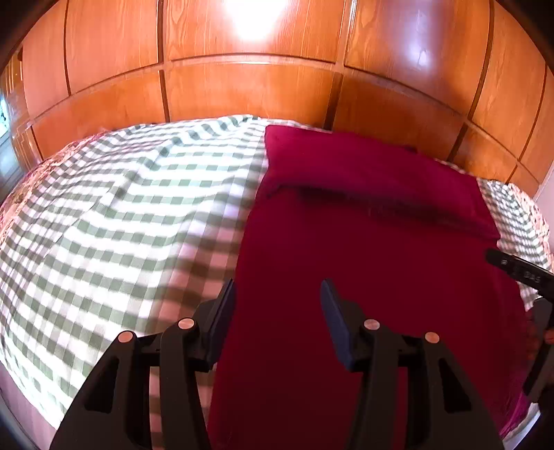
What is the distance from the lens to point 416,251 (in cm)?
19.0

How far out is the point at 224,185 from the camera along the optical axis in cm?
23.7

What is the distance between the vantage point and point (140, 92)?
364 millimetres

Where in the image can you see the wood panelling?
(260, 90)

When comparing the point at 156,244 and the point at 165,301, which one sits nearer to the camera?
the point at 165,301

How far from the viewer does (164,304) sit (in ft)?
0.464

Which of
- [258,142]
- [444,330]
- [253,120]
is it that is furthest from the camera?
[253,120]

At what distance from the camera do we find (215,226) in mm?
203

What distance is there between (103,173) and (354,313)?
1.215ft

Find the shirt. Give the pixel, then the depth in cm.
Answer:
(364, 260), 18.1 cm

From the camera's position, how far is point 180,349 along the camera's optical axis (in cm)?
6.2

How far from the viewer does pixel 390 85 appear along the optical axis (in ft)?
1.100

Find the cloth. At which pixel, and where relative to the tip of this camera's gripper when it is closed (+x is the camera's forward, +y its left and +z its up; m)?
(121, 225), offset (0.066, 0.175, 0.041)

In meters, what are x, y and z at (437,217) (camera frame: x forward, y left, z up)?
(0.219, -0.210, 0.019)

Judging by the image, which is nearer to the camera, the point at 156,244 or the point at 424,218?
the point at 156,244

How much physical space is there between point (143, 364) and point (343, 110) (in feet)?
1.671

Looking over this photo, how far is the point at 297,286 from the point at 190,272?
89 mm

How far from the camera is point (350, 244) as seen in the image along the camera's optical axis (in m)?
0.191

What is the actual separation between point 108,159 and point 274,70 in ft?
1.205

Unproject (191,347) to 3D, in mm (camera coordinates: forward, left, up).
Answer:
(67, 32, -44)
